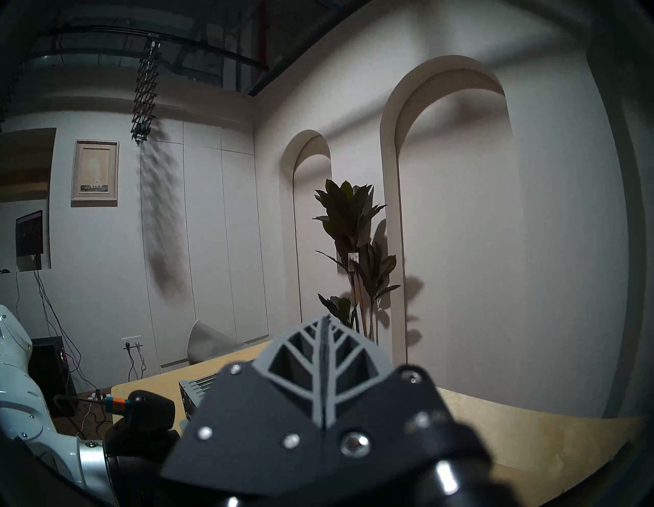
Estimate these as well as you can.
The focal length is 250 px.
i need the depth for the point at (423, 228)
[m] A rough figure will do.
1.7 m
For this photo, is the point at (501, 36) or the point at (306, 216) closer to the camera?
the point at (501, 36)
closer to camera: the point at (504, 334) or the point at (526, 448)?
the point at (526, 448)
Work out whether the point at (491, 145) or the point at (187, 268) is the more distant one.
the point at (187, 268)
